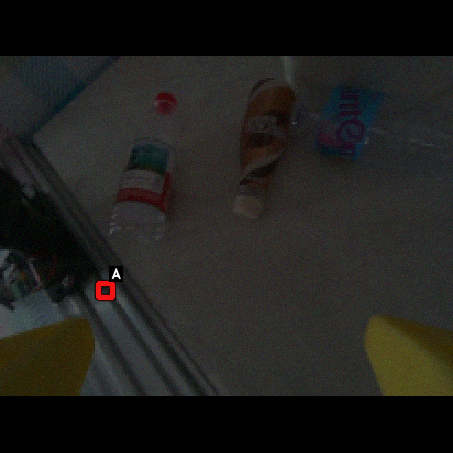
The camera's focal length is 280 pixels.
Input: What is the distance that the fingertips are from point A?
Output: About 30.3 centimetres.
